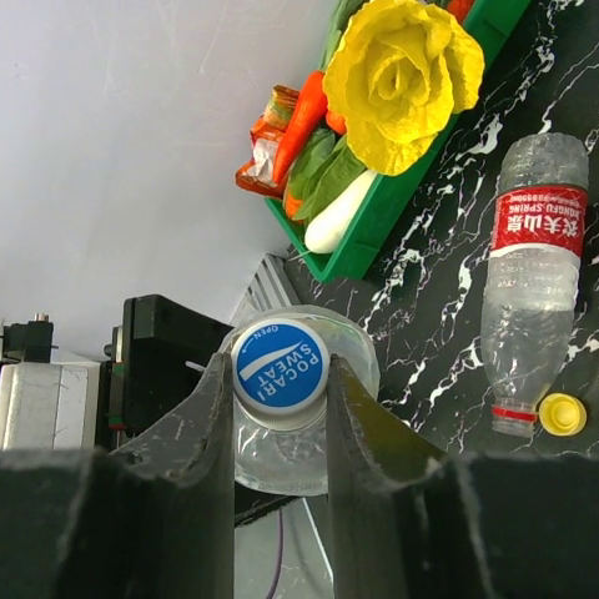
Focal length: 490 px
If this photo were rotated 180 degrees, would the yellow cap seen at (563,413) end up right of centre? no
If the camera swivels sideways, in which direction, right or left, is the yellow cap seen at (563,413) lost before it is ever centred? left
